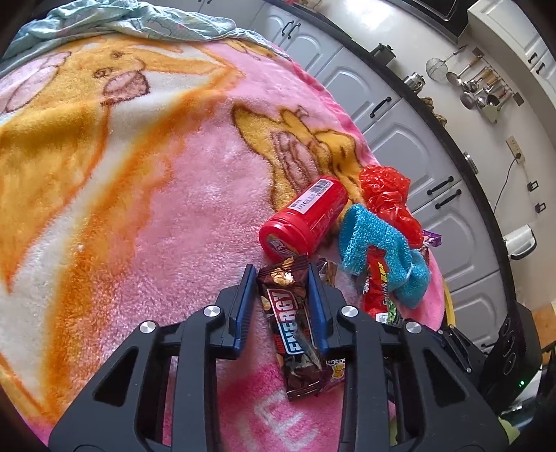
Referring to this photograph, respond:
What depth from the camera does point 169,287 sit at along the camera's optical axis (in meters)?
0.094

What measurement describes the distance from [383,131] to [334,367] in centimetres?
89.5

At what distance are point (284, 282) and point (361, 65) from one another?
1019 millimetres

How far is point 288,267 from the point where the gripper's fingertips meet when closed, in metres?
0.015

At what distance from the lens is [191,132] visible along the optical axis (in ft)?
0.483

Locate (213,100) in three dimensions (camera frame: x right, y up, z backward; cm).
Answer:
(-6.1, 11.5, -17.5)

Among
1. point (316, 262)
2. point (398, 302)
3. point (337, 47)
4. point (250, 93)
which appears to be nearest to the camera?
point (316, 262)

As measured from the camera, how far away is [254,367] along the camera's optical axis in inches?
3.77

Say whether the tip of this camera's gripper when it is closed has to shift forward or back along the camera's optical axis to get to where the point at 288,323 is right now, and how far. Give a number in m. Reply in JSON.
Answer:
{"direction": "back", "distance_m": 0.024}

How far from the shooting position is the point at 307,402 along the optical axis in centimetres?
9.7

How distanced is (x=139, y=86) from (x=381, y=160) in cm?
88.1

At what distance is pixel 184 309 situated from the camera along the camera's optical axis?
9.3cm

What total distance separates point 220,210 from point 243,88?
17.9 cm

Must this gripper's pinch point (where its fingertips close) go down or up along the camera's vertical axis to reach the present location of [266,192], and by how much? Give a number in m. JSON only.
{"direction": "up", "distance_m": 0.056}

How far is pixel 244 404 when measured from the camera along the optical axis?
81 millimetres

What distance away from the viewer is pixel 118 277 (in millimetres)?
81

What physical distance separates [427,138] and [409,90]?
0.673 feet

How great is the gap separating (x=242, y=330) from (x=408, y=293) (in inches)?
7.34

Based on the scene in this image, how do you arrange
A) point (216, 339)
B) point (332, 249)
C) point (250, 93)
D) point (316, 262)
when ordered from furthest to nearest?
point (250, 93)
point (332, 249)
point (316, 262)
point (216, 339)

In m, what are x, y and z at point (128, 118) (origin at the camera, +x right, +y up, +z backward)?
(-0.111, 0.076, -0.116)

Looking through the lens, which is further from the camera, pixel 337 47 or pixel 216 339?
pixel 337 47

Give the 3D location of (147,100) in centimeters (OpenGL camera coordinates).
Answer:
(-10.8, 9.9, -13.1)

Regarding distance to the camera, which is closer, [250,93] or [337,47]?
[250,93]

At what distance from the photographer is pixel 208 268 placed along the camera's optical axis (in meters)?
0.111

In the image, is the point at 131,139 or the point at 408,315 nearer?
the point at 131,139

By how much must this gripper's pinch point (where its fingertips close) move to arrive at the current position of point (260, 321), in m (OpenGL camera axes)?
(-0.010, -0.022, 0.019)

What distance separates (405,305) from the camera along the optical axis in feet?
0.662
